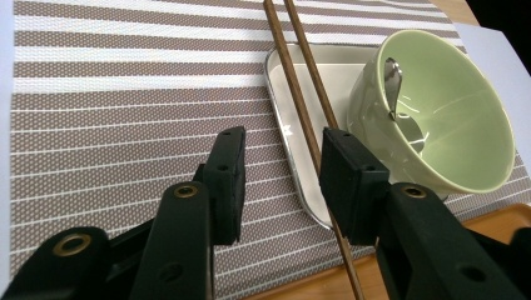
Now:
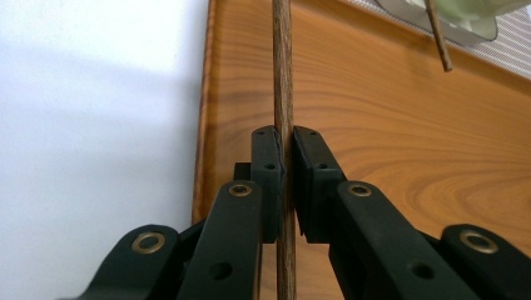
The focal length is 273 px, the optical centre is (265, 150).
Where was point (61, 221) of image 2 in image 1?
out of view
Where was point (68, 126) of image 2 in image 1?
out of view
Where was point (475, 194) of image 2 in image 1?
out of view
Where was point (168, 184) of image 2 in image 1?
out of view
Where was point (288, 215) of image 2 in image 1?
on the gripper
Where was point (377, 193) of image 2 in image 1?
on the gripper
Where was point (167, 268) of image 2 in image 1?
on the gripper
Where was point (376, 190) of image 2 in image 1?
on the gripper
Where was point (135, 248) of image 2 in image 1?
on the gripper
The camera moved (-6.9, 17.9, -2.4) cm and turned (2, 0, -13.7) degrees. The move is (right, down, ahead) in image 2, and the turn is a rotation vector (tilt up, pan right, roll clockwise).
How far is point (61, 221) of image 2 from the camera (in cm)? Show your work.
In image 1: out of view, so can't triangulate
Depth by eye ≈ 9.0 cm
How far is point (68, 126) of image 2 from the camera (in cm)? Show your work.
In image 1: out of view, so can't triangulate
Depth by eye ≈ 9.8 cm
